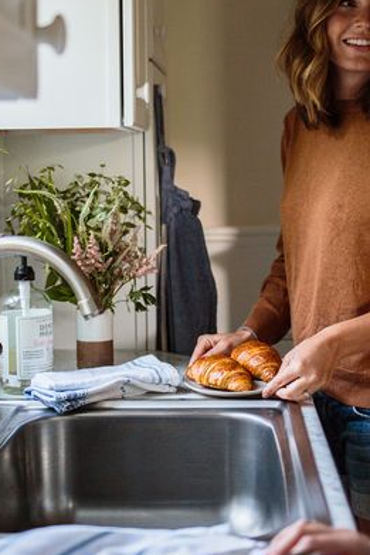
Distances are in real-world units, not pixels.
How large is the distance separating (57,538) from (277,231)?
2143 mm

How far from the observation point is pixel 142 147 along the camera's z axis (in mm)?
2269

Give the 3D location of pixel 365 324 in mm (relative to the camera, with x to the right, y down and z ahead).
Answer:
(306, 80, 1661)

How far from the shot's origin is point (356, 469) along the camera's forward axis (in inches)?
71.2

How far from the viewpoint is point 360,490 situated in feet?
5.91

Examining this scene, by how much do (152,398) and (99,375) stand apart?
10cm

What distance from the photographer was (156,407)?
1645 mm

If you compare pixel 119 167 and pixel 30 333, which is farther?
pixel 119 167

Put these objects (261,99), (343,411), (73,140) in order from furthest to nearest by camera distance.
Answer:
(261,99)
(73,140)
(343,411)

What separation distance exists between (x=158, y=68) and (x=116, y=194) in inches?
20.4

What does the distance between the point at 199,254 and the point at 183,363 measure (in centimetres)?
46

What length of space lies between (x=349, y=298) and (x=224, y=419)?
37 cm

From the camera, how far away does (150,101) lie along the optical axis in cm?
217

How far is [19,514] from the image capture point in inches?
58.0

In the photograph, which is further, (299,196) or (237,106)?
(237,106)

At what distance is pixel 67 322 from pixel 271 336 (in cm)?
49

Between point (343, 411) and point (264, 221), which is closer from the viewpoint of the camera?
point (343, 411)

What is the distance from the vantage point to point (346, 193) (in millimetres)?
1812

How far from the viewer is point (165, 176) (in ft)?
8.14

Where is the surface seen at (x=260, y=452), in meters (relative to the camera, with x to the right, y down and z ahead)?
(0.12, 0.28, 1.56)

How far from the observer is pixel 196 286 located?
7.99ft

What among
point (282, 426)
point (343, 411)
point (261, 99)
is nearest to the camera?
point (282, 426)

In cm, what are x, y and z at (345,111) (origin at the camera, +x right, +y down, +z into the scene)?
(32, -33, 189)
